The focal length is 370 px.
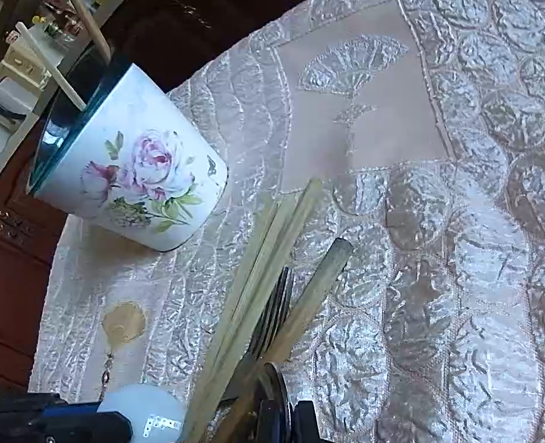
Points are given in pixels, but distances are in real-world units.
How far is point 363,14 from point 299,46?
53mm

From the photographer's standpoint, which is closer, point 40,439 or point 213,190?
point 40,439

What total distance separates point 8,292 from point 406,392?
1303mm

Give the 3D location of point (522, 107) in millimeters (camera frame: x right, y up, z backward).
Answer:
(111, 60, -139)

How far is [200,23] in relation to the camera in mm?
865

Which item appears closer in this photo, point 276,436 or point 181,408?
point 276,436

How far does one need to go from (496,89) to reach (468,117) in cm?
2.4

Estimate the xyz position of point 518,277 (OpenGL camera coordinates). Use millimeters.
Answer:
(80, -13, -102)

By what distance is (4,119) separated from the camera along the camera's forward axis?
1.486m

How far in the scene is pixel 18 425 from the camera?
5.03 inches

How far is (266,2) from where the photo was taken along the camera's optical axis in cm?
78.8

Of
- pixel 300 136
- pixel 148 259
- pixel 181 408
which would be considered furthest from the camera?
pixel 148 259

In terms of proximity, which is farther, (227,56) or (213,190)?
(227,56)

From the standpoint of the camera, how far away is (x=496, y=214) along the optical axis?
4.77 inches

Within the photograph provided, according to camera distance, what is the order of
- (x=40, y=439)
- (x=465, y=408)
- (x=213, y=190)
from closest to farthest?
(x=465, y=408)
(x=40, y=439)
(x=213, y=190)

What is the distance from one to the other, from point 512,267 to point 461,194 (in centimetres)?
4.0

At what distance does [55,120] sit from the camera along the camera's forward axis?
272mm

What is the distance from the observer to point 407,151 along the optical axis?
0.169 m

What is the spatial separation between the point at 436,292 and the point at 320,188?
0.091 m

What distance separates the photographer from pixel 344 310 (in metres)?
0.140

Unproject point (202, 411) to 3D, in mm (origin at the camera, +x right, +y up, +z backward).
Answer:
(-31, -80, -144)

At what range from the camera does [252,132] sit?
0.277 m

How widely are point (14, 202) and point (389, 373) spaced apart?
136.6cm
